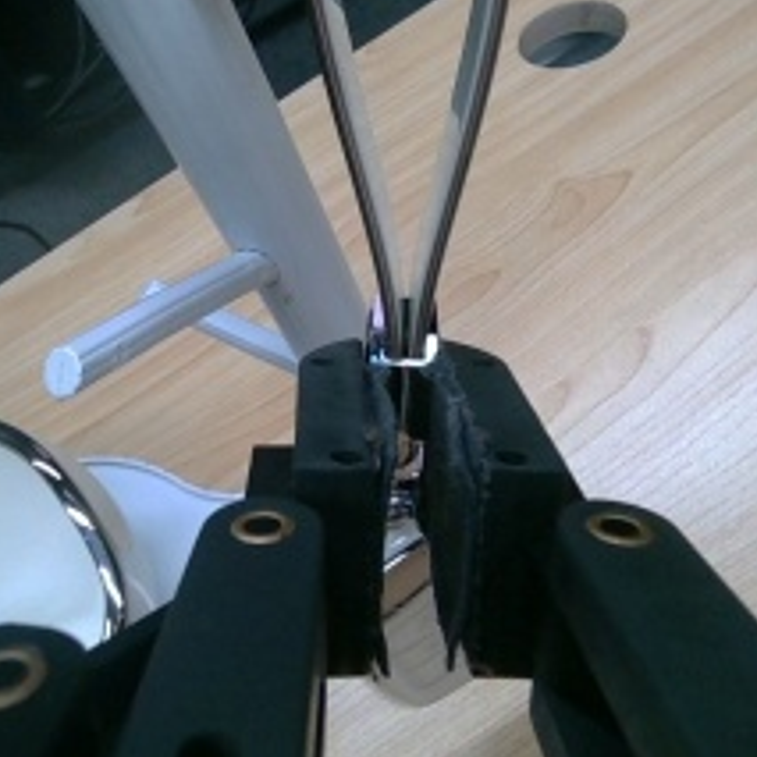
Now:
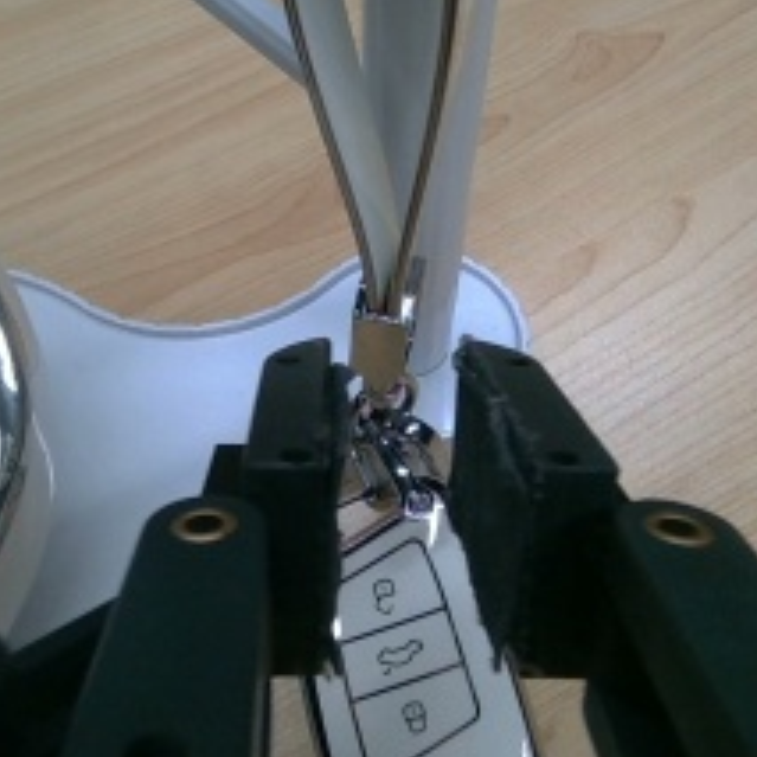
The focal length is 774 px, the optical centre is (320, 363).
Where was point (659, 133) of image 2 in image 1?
[625, 267]
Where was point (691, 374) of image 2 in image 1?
[649, 488]
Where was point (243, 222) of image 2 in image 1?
[295, 392]
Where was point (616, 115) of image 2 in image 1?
[588, 256]
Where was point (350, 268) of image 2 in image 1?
hidden
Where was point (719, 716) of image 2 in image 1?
on the gripper
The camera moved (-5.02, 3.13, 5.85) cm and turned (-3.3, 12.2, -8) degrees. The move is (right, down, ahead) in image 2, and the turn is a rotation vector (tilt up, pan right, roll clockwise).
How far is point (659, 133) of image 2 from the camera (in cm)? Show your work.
Same point in image 1: (625, 267)
Lens distortion: small
With the camera's turn undone = (625, 267) rotated by (3.3, -12.2, 8) degrees = (461, 259)
Disparity in x = 461 - 659 = -198 px
Pixels from centre = 461 - 320 = 141 px
Depth = (focal length × move right - pixels from centre × move ahead) / disparity = (774 × (-5.02) - 141 × 5.85) / (-198) = (-3885.48 - 824.85) / (-198) = -4710.33 / (-198) = 23.8 cm
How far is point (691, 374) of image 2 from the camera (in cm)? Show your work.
Same point in image 1: (649, 488)
Lens distortion: small
With the camera's turn undone = (649, 488) rotated by (3.3, -12.2, 8) degrees = (451, 467)
Disparity in x = 451 - 691 = -240 px
Pixels from centre = 451 - 320 = 131 px
Depth = (focal length × move right - pixels from centre × move ahead) / disparity = (774 × (-5.02) - 131 × 5.85) / (-240) = (-3885.48 - 766.35) / (-240) = -4651.83 / (-240) = 19.4 cm
